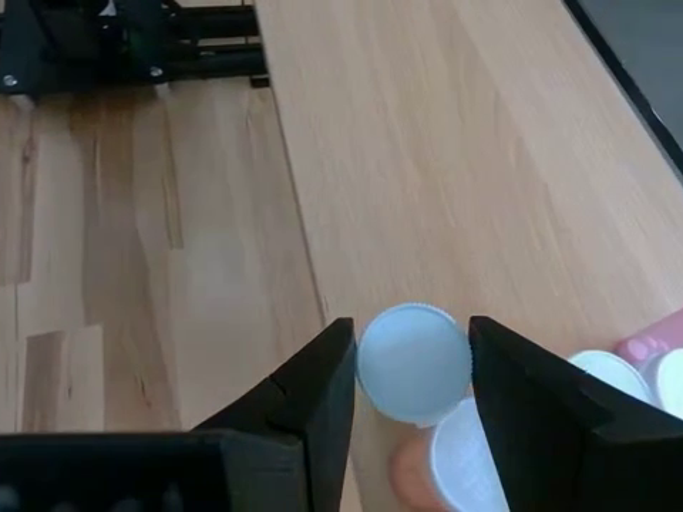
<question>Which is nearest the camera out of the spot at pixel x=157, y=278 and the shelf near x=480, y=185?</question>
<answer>shelf near x=480, y=185</answer>
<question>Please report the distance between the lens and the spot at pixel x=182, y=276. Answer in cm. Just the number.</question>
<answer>33</answer>
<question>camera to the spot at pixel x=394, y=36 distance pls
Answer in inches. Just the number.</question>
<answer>10</answer>
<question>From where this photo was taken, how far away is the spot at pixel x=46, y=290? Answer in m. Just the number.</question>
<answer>0.32</answer>
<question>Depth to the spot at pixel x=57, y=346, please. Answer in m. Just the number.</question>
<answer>0.31</answer>
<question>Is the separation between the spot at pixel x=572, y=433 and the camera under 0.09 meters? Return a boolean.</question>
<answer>True</answer>
